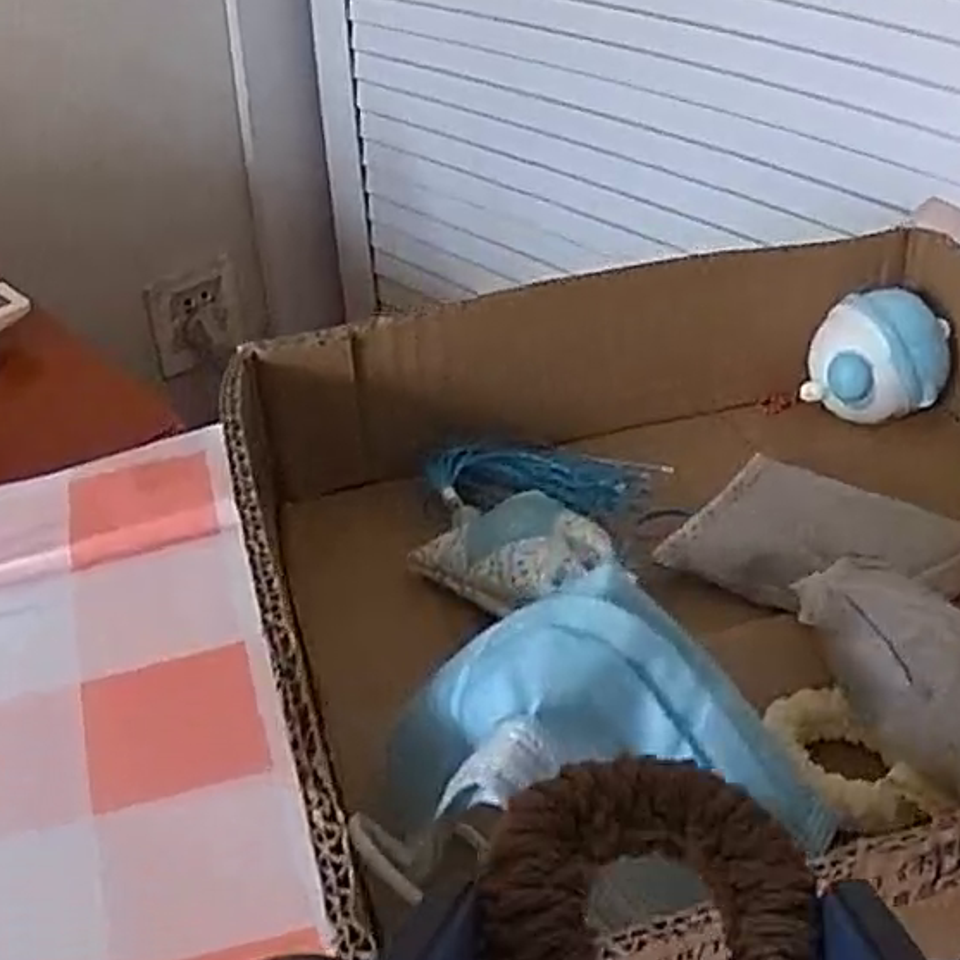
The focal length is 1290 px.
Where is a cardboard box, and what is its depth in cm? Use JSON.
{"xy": [674, 366], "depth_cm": 44.7}
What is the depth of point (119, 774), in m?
0.346
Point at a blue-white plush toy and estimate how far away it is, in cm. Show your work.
Position in the image: (876, 359)
Edge pixels: (809, 355), (950, 355)
Size in the image = 950 − 809 = 141 px
Physical size ≈ 4.9 cm
Distance = focal length × physical size ÷ size in the image = 1290 × 4.9 ÷ 141 = 44.8 cm
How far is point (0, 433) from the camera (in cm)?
58.4
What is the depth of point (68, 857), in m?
0.322
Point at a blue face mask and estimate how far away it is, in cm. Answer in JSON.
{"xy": [588, 669], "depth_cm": 24.7}
